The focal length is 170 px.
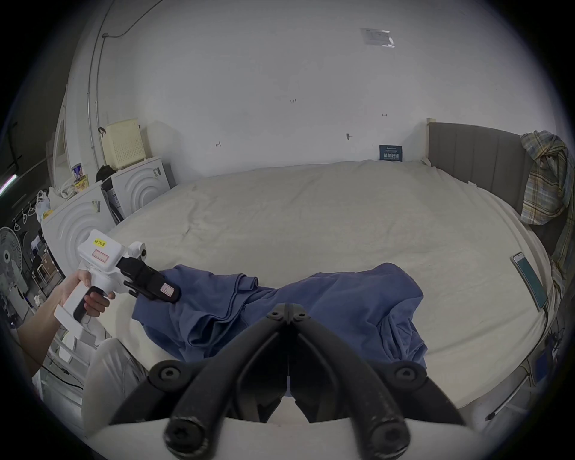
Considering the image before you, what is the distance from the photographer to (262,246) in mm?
354

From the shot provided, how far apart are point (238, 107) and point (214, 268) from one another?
1.204 meters

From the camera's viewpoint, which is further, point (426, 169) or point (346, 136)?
point (346, 136)

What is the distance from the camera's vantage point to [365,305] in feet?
0.508

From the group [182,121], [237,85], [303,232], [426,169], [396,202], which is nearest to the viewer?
[303,232]

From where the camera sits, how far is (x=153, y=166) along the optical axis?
1.112m

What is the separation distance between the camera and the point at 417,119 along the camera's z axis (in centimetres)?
77.8

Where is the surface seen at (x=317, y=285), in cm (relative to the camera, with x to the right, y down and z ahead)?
(3.6, 6.5, 19.3)

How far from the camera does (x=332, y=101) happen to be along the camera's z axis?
87.6cm

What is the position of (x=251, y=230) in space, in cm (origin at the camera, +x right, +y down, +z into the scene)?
(-8.9, 0.0, 41.3)

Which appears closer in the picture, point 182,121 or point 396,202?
point 396,202

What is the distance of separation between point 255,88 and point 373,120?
839 mm

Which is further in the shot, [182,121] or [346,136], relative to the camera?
[182,121]

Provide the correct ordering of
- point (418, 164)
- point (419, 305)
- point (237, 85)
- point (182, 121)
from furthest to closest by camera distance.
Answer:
point (182, 121)
point (237, 85)
point (418, 164)
point (419, 305)

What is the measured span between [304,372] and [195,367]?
5.2 cm

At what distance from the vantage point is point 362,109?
0.859 m

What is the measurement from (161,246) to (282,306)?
1.571 feet

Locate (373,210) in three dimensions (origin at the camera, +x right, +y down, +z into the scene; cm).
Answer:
(22.6, -5.1, 41.0)

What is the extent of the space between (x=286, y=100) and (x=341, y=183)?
786 millimetres

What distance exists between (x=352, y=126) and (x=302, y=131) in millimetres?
343

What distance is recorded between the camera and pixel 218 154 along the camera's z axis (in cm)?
122.3

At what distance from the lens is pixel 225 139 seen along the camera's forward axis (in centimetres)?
114.8

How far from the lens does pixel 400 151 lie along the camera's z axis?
3.078 feet
